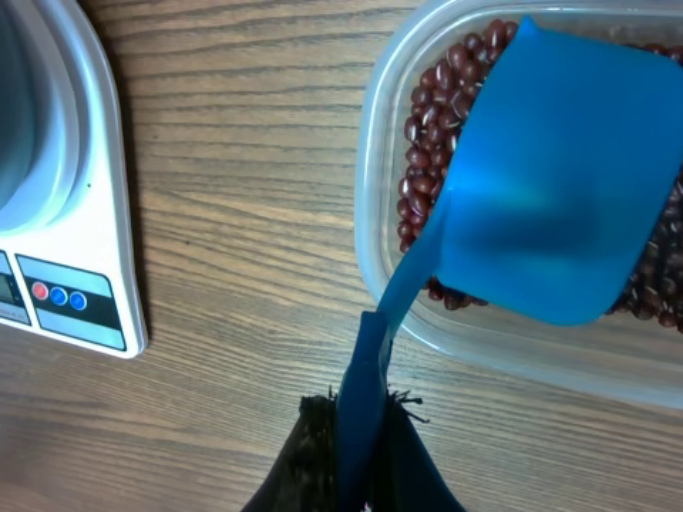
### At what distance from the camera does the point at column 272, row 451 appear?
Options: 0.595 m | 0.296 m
0.296 m

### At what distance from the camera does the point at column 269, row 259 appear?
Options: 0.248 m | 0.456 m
0.248 m

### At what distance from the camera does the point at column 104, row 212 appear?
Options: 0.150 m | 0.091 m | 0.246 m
0.246 m

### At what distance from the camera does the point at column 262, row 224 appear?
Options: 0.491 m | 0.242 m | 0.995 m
0.242 m

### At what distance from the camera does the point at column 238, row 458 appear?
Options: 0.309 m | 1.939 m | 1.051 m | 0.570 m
0.309 m

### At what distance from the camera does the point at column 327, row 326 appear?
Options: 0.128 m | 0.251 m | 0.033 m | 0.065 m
0.251 m

